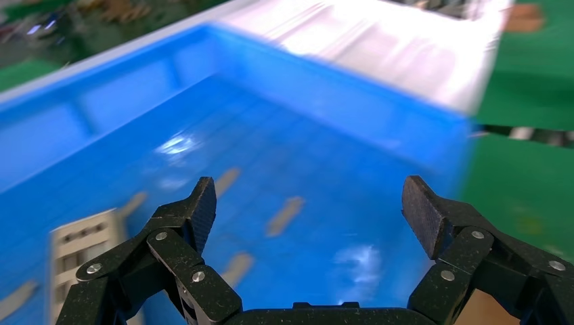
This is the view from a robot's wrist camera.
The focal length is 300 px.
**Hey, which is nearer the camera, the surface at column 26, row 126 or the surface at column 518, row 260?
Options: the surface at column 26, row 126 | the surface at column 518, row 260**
the surface at column 518, row 260

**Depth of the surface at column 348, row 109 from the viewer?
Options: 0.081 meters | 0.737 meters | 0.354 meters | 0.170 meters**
0.354 meters

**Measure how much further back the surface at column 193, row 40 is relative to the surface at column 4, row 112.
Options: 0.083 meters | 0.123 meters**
0.123 meters

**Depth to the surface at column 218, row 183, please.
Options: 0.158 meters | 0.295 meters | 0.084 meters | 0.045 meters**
0.295 meters

